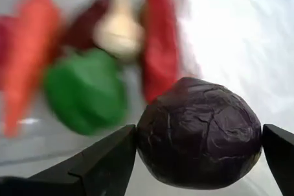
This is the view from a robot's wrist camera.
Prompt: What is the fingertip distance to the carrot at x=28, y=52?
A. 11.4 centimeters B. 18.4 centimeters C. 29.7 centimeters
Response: B

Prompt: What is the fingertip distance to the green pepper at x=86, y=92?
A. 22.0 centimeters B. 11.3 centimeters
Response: B

